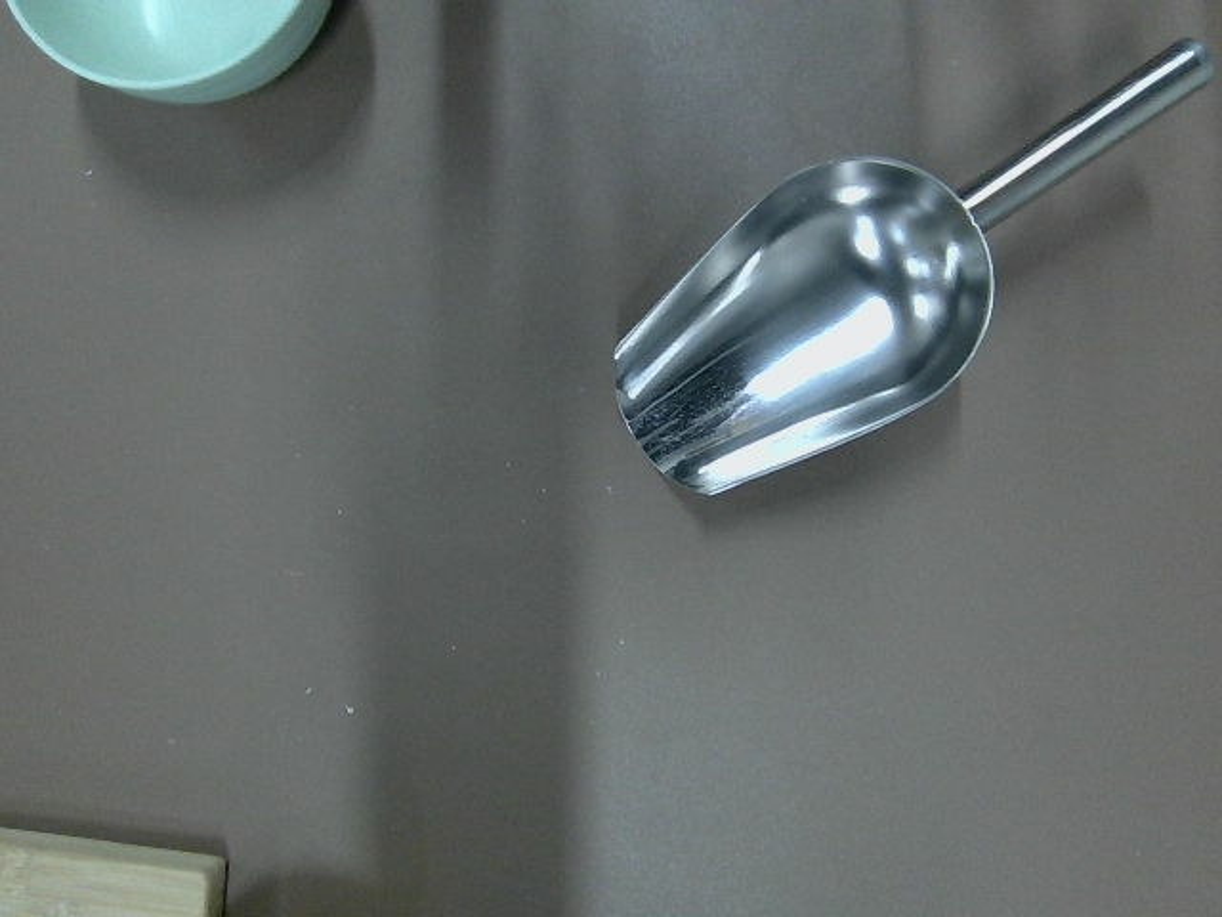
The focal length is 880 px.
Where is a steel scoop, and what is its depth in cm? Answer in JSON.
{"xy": [812, 325], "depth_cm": 33.3}
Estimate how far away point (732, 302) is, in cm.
33.6
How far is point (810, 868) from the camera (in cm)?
35.2
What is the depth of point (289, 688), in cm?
37.1
